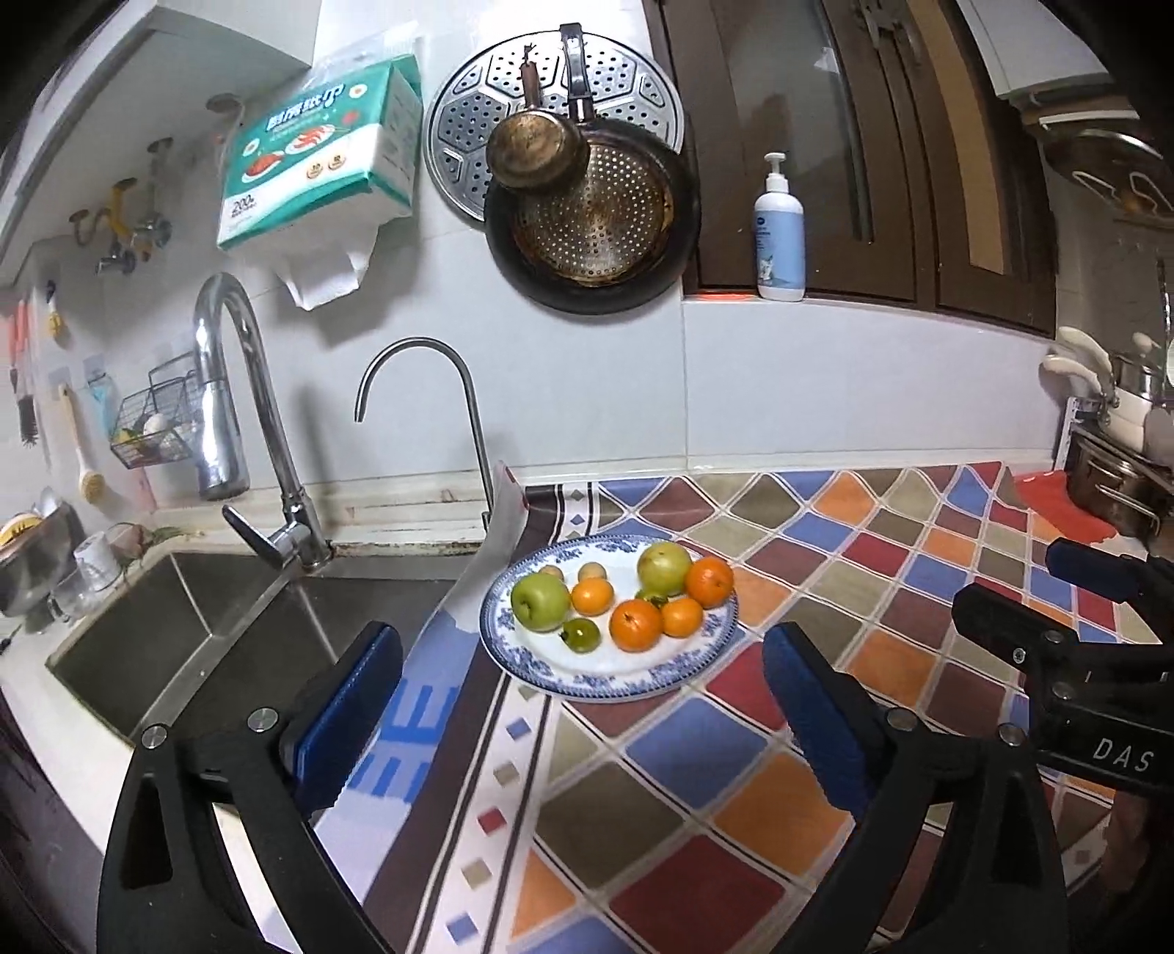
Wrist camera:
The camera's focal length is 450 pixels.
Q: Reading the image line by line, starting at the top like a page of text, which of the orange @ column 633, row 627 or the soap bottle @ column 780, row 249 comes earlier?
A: the soap bottle
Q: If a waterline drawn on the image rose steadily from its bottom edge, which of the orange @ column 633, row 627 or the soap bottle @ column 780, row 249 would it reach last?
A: the soap bottle
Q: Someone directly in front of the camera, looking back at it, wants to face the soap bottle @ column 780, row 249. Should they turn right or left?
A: left
